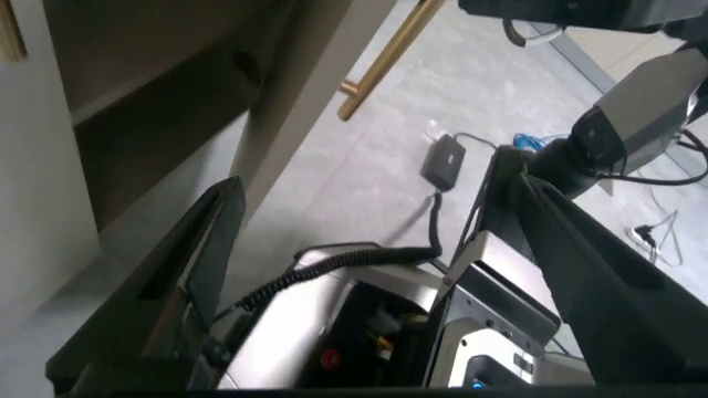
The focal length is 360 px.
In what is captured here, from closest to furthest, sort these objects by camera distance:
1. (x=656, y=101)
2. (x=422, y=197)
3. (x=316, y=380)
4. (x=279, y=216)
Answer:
(x=656, y=101) < (x=316, y=380) < (x=279, y=216) < (x=422, y=197)

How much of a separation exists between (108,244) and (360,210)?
1.947 ft

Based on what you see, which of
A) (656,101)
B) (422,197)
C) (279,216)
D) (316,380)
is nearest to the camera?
(656,101)

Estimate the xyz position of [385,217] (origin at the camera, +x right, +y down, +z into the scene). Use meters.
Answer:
(0.096, 0.040, 1.062)

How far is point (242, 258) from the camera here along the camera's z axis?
75.3 cm

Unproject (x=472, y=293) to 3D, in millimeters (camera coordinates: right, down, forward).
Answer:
(151, 113, 450)

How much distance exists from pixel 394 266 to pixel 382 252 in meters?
0.04

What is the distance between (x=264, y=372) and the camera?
0.51m

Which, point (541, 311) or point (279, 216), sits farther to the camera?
point (279, 216)

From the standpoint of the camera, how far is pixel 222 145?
0.78 m

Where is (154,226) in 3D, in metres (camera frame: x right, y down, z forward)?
(-0.365, 0.041, 0.655)

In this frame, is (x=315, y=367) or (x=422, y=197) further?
(x=422, y=197)

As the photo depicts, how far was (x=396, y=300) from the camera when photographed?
2.091 feet

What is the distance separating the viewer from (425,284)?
664 millimetres

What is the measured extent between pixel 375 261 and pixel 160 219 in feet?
1.33

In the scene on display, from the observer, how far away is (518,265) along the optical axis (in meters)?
0.45

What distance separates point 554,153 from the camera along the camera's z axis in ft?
1.65

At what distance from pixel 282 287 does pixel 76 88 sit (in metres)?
0.37

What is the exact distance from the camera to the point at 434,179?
1268 millimetres

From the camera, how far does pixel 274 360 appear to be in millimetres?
520

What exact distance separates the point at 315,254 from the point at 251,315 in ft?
0.47

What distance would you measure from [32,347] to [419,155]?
1105 mm

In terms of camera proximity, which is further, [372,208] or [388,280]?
[372,208]
